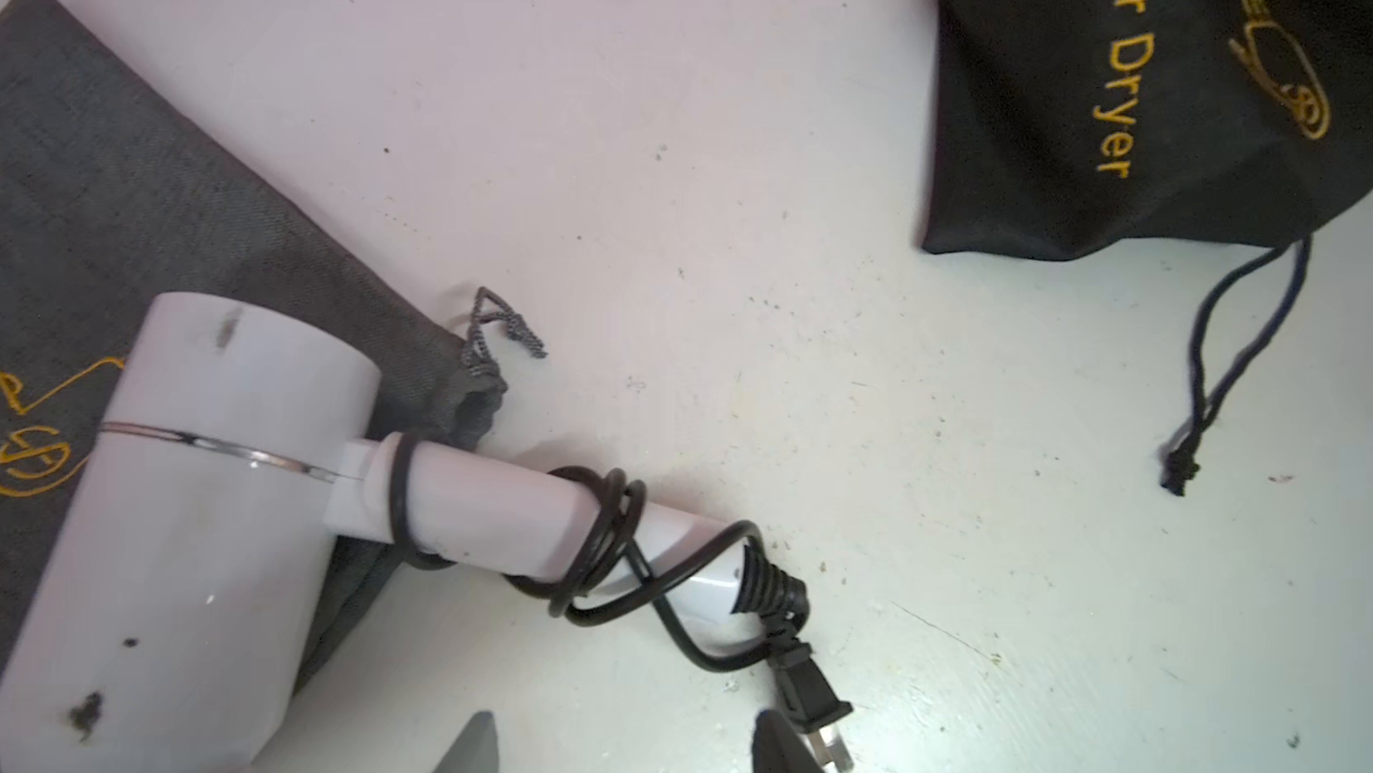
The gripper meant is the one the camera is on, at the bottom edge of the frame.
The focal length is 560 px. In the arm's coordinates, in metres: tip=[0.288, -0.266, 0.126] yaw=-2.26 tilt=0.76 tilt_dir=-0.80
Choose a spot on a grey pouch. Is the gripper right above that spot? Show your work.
Grey pouch: pixel (44, 201)
Where the gripper would land: (593, 670)
Offset right in the image: about -0.207 m
Offset up in the image: about 0.156 m
Image right, in the arm's axes = (cos(yaw), sin(yaw)) = (cos(-2.26), sin(-2.26)) = (-0.636, -0.772)
Image up, in the arm's axes = (-sin(yaw), cos(yaw)) = (0.772, -0.636)
Move = offset right * image right + offset up * image up = -0.207 * (-0.636, -0.772) + 0.156 * (0.772, -0.636) = (0.252, 0.061) m
New position = tip + move = (0.288, -0.266) + (0.252, 0.061) = (0.540, -0.205) m
Distance to move = sqrt(0.252^2 + 0.061^2) = 0.259 m
Lined up (within 0.02 m)? 0.259 >= 0.02, so no
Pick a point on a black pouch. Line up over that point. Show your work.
Black pouch: pixel (1178, 90)
Where the gripper would land: (593, 670)
Offset right in the image: about 0.216 m
Offset up in the image: about 0.196 m
Image right, in the arm's axes = (cos(yaw), sin(yaw)) = (cos(-2.26), sin(-2.26)) = (-0.636, -0.772)
Image up, in the arm's axes = (-sin(yaw), cos(yaw)) = (0.772, -0.636)
Move = offset right * image right + offset up * image up = 0.216 * (-0.636, -0.772) + 0.196 * (0.772, -0.636) = (0.014, -0.291) m
New position = tip + move = (0.288, -0.266) + (0.014, -0.291) = (0.302, -0.557) m
Distance to move = sqrt(0.014^2 + (-0.291)^2) = 0.291 m
Lined up before moving (within 0.02 m)? 0.291 >= 0.02, so no
